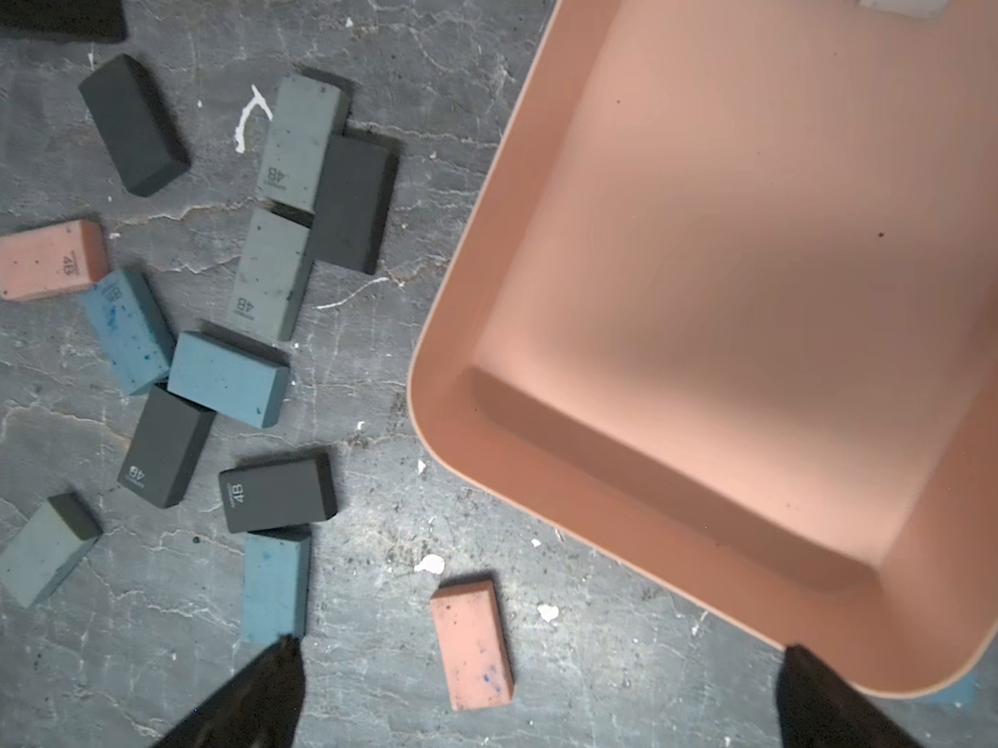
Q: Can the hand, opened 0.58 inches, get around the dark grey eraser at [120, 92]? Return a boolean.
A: False
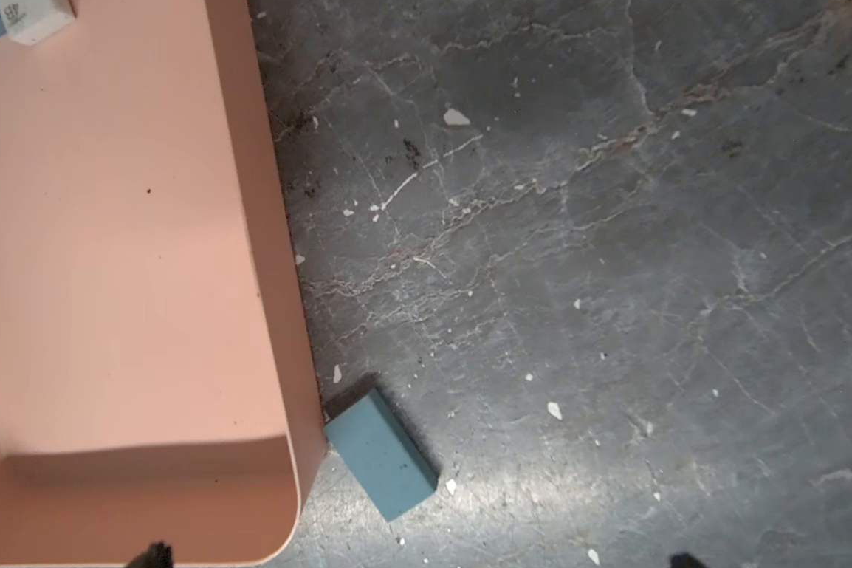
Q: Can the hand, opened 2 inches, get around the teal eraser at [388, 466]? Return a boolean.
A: True
